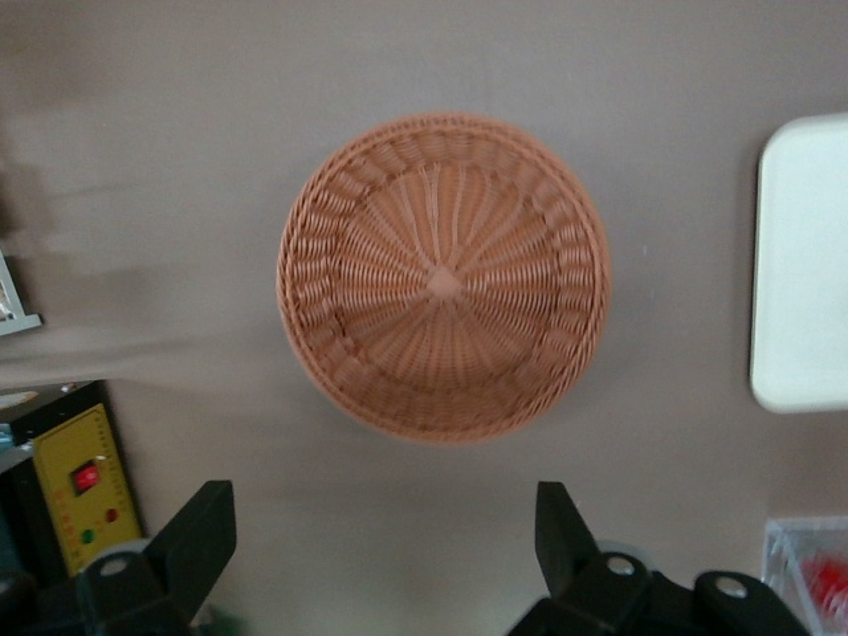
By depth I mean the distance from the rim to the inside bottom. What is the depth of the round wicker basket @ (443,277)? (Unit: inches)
1.9 inches
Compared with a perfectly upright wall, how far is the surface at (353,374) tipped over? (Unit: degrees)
31 deg
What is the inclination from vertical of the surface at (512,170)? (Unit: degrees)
32 deg
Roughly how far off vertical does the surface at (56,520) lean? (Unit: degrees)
6 deg
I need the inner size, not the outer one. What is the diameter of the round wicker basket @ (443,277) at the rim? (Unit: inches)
10.8 inches
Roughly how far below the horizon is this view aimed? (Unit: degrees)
77 deg
